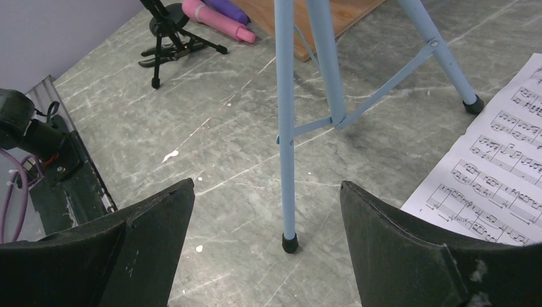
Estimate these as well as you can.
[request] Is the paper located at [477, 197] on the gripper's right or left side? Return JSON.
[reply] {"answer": "right"}
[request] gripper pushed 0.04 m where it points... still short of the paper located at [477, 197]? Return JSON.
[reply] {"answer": true}
